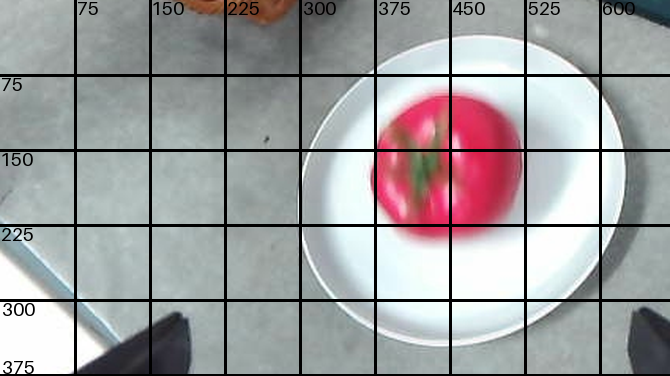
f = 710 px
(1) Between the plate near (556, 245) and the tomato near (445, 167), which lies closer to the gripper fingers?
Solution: tomato
